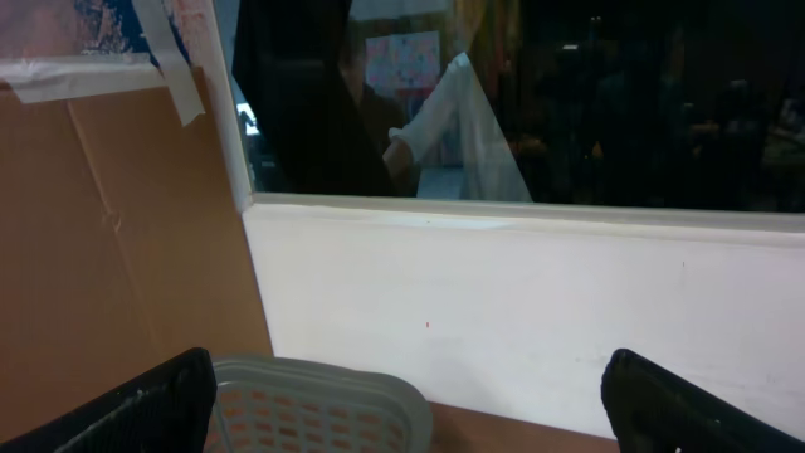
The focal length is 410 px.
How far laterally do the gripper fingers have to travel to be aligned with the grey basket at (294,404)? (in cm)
It's 12.4 cm to the left.
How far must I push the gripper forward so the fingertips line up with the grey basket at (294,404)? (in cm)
The grey basket at (294,404) is 25.1 cm ahead.
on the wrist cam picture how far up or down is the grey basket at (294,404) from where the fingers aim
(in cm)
Shift 30.7 cm down to line up.
